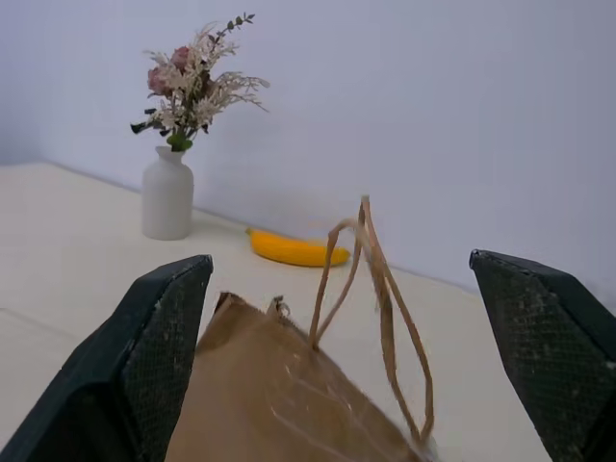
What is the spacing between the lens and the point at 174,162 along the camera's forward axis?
60.2 centimetres

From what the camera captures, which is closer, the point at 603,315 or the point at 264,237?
the point at 603,315

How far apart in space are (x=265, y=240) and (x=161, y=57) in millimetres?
299

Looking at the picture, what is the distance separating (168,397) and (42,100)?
3.406 ft

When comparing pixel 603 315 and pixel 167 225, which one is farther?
pixel 167 225

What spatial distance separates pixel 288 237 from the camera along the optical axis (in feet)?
2.215

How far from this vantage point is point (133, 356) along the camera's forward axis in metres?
0.062

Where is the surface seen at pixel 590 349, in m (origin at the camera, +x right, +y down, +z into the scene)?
(0.048, 0.020, 0.062)

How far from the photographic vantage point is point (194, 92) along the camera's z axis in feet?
1.697

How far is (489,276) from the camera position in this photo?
0.304 ft

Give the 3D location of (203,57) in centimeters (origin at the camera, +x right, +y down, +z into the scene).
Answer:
(-13.3, -23.4, 51.0)

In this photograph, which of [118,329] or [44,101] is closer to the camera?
[118,329]

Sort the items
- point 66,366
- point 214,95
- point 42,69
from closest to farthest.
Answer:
1. point 66,366
2. point 214,95
3. point 42,69

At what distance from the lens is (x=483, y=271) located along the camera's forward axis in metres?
0.095

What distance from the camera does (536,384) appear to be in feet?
0.249

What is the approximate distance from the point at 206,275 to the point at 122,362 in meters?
0.040

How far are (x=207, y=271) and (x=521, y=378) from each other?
7.7 cm

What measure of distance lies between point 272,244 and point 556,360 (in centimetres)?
53.9

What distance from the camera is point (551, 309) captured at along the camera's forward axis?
0.071 m

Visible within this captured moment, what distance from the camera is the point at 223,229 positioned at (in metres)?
0.701

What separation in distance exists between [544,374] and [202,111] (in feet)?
1.732

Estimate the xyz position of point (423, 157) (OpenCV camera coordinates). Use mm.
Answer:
(185, -112, 580)

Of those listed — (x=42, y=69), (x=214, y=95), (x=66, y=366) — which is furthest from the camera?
(x=42, y=69)
